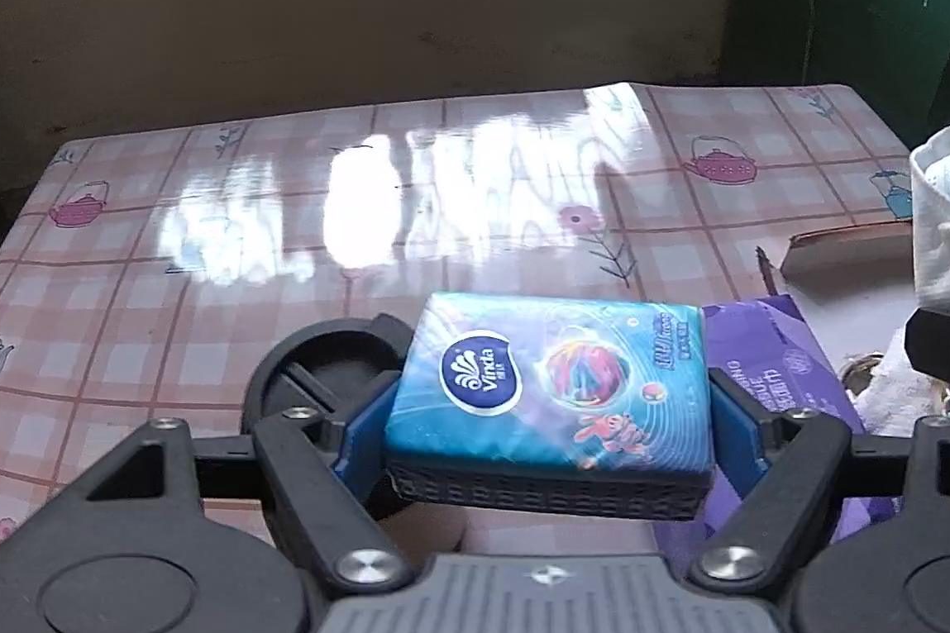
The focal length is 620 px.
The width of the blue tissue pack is 6.5 cm.
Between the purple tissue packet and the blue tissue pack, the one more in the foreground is the blue tissue pack.
